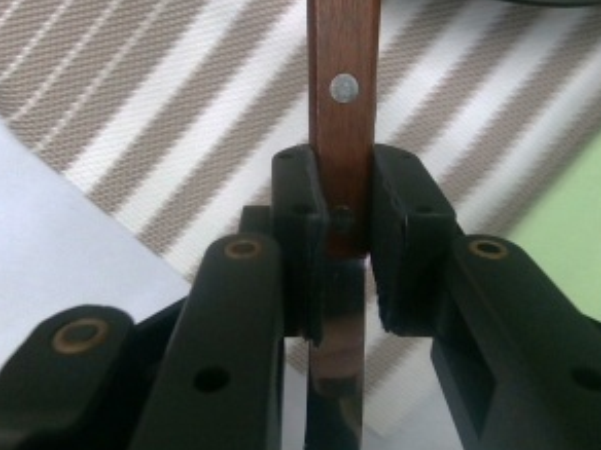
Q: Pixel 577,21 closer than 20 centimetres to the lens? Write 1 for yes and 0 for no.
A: 1
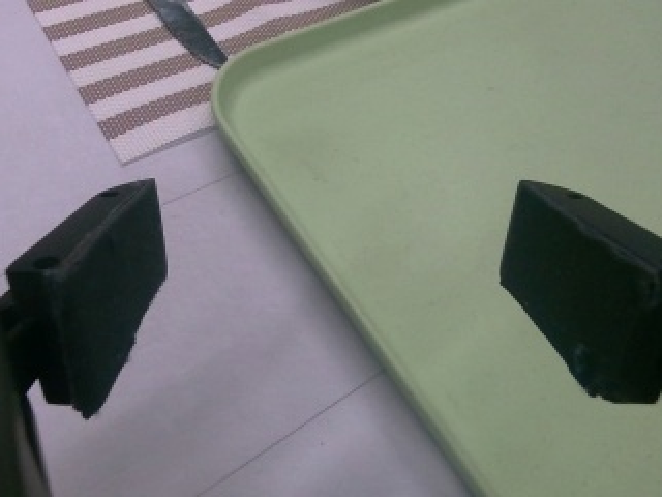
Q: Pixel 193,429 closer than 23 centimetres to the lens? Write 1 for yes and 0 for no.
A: 1
